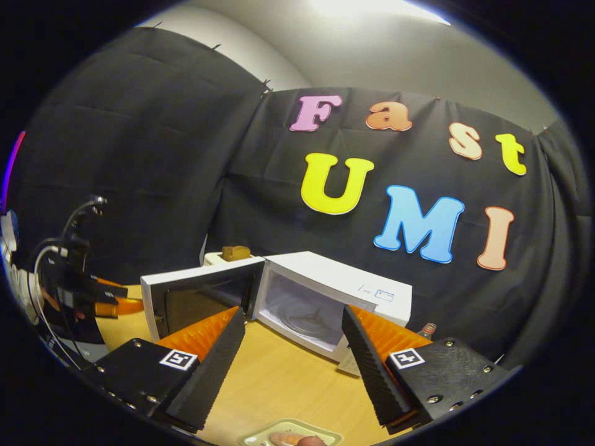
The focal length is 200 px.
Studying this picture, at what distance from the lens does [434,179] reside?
0.666 metres

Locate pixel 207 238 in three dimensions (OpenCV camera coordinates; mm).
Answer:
(-565, 106, 1155)

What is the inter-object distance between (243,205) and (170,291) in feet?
2.835

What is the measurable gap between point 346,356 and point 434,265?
1.722ft

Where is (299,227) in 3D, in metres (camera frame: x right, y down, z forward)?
(0.011, 0.025, 0.950)

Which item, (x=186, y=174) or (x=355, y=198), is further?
(x=186, y=174)

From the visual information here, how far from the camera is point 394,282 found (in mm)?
526

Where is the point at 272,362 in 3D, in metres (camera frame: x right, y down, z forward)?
(-0.059, 0.385, 0.372)

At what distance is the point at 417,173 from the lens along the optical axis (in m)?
0.708

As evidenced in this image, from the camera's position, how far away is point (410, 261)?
68.5 cm

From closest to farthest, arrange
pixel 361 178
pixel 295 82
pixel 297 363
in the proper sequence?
pixel 297 363 → pixel 361 178 → pixel 295 82

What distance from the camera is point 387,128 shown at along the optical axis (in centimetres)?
79.2

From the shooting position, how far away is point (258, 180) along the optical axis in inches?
42.43

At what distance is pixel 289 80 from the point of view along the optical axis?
71.90 inches

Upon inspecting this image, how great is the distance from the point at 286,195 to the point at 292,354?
0.804 m

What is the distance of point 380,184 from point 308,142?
46.8cm

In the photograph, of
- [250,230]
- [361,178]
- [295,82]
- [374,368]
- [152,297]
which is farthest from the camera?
[295,82]

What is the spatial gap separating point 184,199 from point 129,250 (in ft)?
1.831

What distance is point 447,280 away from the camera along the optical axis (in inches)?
23.27

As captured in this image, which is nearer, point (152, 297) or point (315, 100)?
point (152, 297)

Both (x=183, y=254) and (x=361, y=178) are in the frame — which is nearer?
(x=361, y=178)

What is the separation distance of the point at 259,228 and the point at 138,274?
3.127 ft

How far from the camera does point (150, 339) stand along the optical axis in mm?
295
